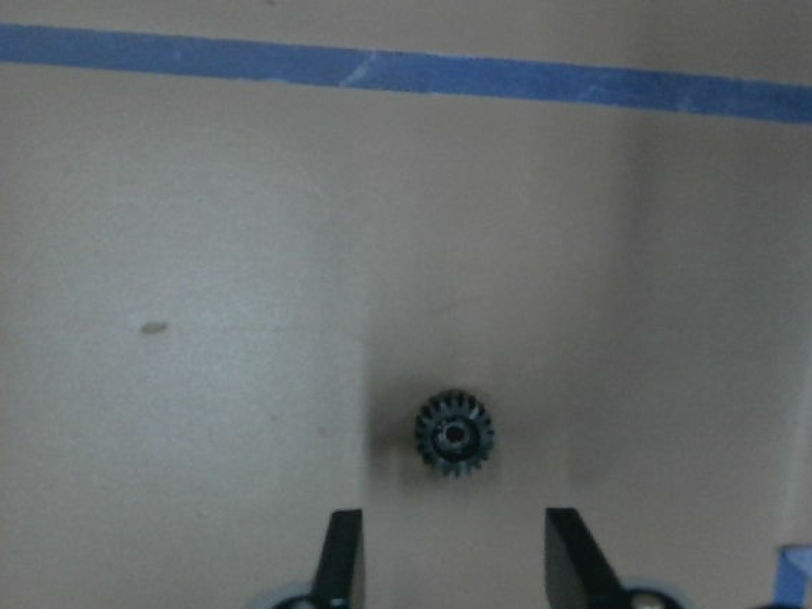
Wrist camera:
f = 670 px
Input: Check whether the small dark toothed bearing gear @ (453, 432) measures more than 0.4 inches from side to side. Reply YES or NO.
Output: YES.
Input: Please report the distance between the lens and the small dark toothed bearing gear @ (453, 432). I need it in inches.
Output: 7.3 inches.
